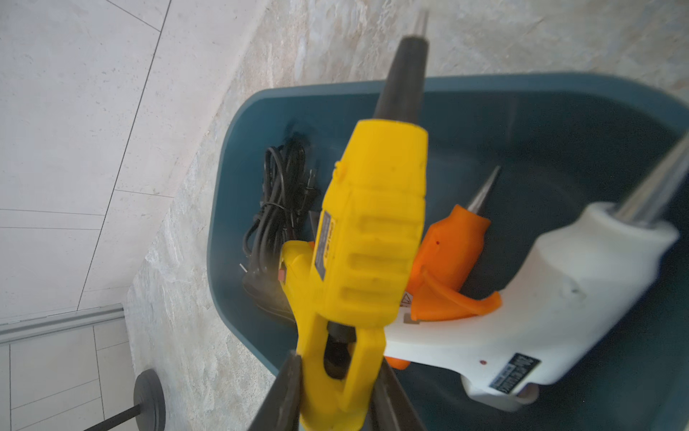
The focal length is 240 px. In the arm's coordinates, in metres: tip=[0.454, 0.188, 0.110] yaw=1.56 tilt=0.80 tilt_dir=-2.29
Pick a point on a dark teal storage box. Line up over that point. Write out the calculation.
Dark teal storage box: pixel (589, 129)
Going straight down, the gripper lands at: (384, 332)
Error right in the image ≈ 0.077 m
Error up in the image ≈ 0.084 m
Image right, in the arm's axes = (cos(yaw), sin(yaw)) = (cos(1.56), sin(1.56)) = (0.011, 1.000)
Image up, in the arm's axes = (-sin(yaw), cos(yaw)) = (-1.000, 0.011)
Move = error right × image right + error up × image up = 0.077 × (0.011, 1.000) + 0.084 × (-1.000, 0.011) = (-0.083, 0.078) m
New position = tip + move = (0.454, 0.188) + (-0.083, 0.078) = (0.371, 0.266) m
Length of the move = √((-0.083)² + 0.078²) = 0.114 m
Already lined up (within 0.02 m)? 0.114 ≥ 0.02, so no
